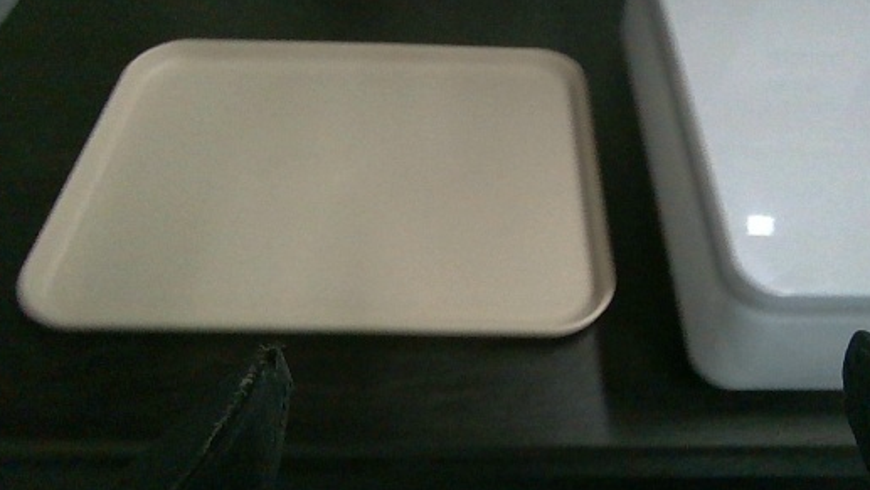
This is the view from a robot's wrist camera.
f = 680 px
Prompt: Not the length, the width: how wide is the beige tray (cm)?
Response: 30.6

